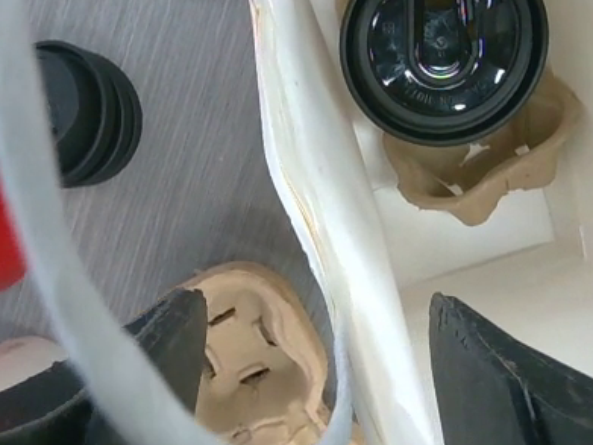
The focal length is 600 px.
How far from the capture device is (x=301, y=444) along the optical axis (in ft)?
1.152

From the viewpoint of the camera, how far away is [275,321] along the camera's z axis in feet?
1.131

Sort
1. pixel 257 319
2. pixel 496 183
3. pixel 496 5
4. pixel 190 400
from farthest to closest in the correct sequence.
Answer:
1. pixel 257 319
2. pixel 496 183
3. pixel 496 5
4. pixel 190 400

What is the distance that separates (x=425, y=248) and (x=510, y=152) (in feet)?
0.279

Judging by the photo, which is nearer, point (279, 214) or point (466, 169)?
point (466, 169)

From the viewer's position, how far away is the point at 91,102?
35.4cm

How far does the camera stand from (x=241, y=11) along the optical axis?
382mm

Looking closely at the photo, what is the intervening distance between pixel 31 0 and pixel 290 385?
297 millimetres

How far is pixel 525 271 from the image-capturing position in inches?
14.00

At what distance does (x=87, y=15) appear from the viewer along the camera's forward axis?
15.42 inches

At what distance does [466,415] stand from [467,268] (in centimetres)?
29.4

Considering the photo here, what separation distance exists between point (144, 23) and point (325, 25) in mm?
116

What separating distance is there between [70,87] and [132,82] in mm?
52

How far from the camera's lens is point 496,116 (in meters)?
0.259

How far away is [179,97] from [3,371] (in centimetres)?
19.7

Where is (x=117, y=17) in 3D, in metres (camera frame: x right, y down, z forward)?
(-0.115, -0.132, 0.390)

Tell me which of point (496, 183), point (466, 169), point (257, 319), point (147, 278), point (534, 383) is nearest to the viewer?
point (534, 383)

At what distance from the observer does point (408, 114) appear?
0.255 meters

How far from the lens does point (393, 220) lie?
0.390 meters

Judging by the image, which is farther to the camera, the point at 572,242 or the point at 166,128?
the point at 166,128

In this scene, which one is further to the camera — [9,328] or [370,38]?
[9,328]

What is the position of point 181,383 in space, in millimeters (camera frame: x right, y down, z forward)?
(-23, 33, 121)

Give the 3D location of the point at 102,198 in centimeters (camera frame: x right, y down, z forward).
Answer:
(-13.0, -1.6, 40.7)
